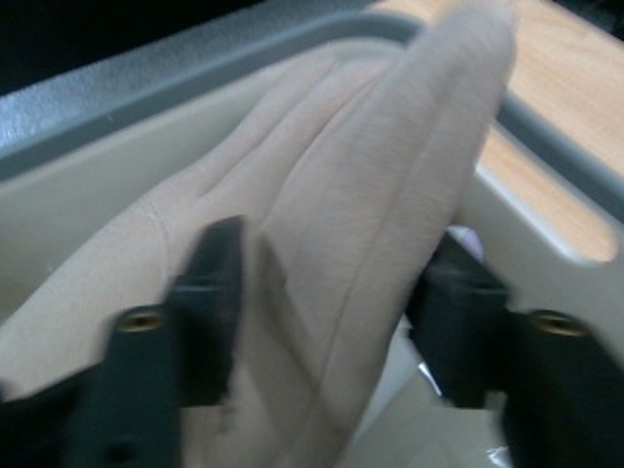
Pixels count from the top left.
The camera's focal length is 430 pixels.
How far is point 355,236 from me, looking through this camera, in inches? 3.4
Is it point 65,57 or point 344,350 that's closer to the camera? point 344,350
For this image, determine the depth of point 465,439. I need it in inches. 7.0
Tell me the distance from the camera to point 12,199. I need it in inches. 6.2
How far off is point 558,102 from whoever took this picture, in inches? 11.0
Compute the depth of point 570,30 in camera coordinates. I need it in inches. 12.5
Taking depth into account, what's the distance between point 344,350 and point 65,57, in inches? 47.0
